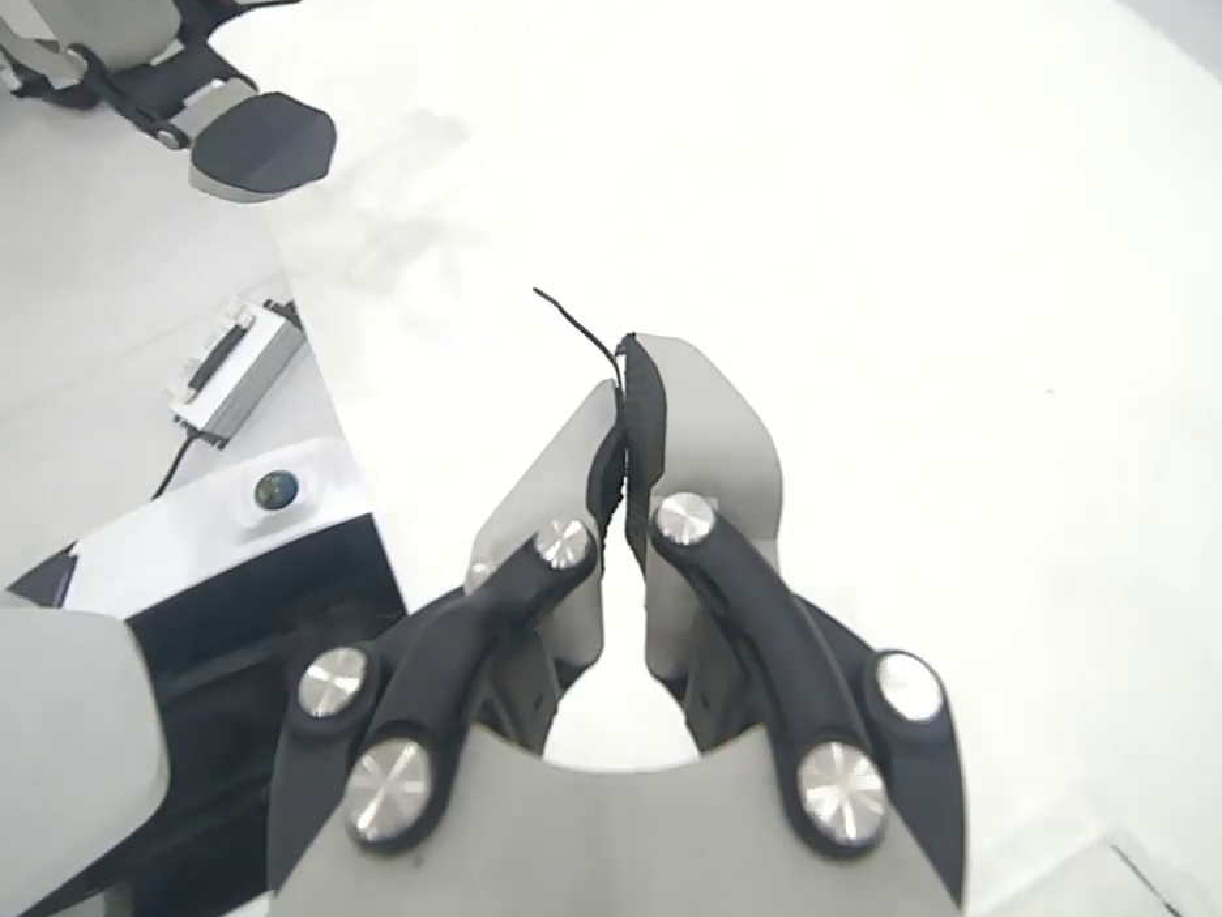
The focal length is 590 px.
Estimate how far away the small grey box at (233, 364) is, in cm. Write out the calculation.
Physical size ≈ 10.4 cm
Endpoints: (210, 347), (268, 390)
Size in pixels = √((268 − 210)² + (390 − 347)²) = 72 px
Depth = focal length × physical size / size in pixels = 590 × 10.4 / 72 = 85.2 cm
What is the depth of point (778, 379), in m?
0.334
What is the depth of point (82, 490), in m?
1.007
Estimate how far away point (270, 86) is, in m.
0.442
